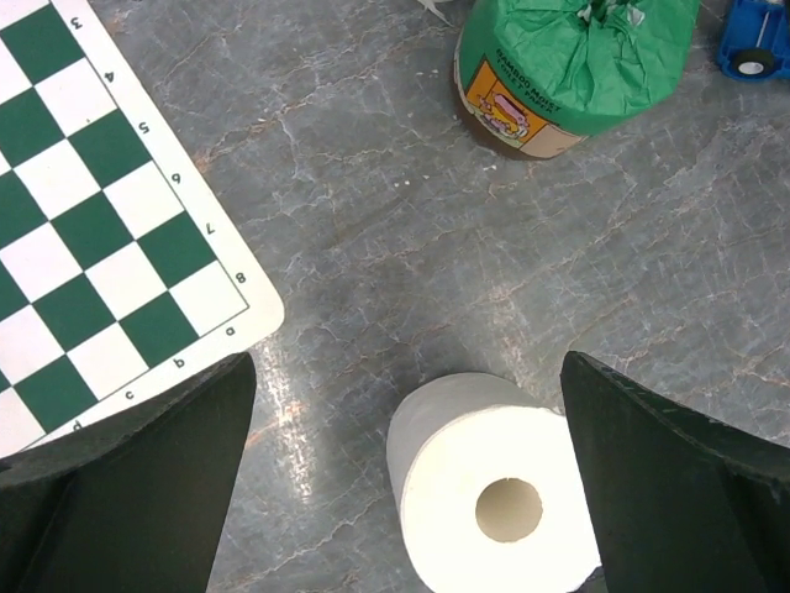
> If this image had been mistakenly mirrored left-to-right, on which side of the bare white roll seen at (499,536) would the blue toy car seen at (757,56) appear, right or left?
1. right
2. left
2
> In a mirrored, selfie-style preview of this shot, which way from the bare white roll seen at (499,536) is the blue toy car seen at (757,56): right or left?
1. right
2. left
2
